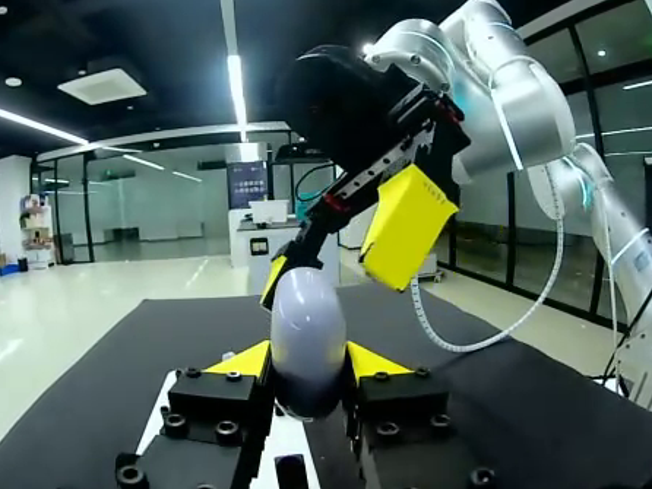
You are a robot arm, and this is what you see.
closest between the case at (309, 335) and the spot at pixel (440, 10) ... The case at (309, 335).
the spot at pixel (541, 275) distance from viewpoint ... 2.17m.
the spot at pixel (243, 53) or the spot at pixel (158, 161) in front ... The spot at pixel (243, 53).
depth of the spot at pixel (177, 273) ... 3.62m.
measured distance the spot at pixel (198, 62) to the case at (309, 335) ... 3.73m.
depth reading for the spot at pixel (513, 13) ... 1.89m.
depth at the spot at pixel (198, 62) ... 2.83m.
